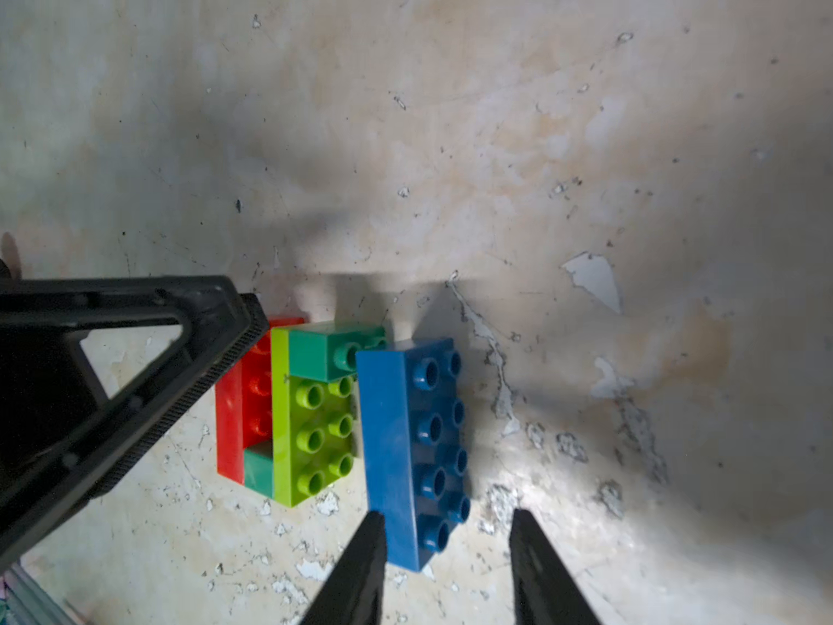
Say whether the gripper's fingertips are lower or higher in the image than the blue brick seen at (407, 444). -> lower
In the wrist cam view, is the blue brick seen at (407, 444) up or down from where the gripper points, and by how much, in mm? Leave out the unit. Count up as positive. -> 11
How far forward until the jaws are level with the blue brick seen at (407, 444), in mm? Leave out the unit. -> 17
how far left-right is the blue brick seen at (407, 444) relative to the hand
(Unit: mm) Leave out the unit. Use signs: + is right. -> -9
